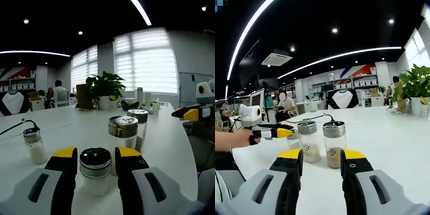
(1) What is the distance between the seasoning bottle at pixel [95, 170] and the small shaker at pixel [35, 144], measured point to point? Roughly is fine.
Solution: Around 16 cm, point to point.
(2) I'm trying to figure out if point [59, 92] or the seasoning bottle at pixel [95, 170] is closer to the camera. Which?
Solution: The seasoning bottle at pixel [95, 170].
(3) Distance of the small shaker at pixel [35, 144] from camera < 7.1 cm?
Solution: No
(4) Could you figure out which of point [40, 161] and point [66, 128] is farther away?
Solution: Point [66, 128] is the more distant one.
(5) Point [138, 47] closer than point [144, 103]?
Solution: No
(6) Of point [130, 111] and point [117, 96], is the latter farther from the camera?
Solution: Yes
